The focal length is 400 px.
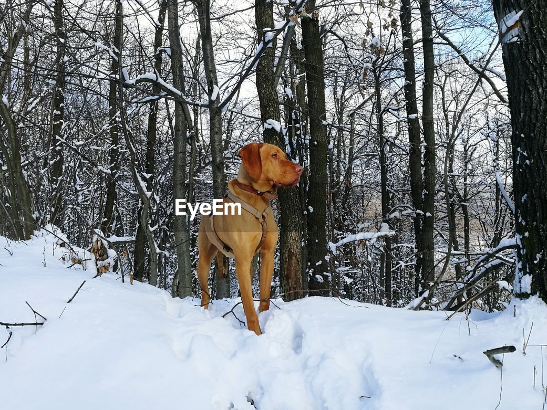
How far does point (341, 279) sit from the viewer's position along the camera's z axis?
42.2 ft

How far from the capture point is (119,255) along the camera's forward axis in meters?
4.15

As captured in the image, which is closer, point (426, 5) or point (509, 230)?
point (426, 5)

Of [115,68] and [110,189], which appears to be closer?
[115,68]

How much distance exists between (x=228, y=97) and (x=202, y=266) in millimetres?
1837

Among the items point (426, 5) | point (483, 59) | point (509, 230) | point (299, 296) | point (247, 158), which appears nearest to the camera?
point (247, 158)

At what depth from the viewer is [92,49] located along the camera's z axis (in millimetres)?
7176

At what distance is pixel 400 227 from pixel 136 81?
14.1m

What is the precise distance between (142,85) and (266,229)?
14.2 ft

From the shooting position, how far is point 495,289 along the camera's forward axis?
3.17 m

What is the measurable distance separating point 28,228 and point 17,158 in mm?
982

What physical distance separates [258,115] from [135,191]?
480 centimetres

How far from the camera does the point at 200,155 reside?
956 cm

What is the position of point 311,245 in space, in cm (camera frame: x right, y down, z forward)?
(75, 81, 803)

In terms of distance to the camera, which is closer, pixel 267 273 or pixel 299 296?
pixel 267 273

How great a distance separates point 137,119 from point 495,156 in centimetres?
1065

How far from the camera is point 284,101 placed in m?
7.77

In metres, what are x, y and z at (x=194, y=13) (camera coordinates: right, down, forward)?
(-1.19, -2.89, 5.99)

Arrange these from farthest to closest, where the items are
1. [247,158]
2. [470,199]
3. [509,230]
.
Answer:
[470,199], [509,230], [247,158]

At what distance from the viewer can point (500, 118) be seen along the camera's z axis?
13180 millimetres

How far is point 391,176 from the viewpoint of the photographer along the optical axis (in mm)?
15933

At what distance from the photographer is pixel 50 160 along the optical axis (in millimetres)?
10219

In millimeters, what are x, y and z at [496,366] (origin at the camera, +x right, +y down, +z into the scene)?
(1075, 780, 1961)
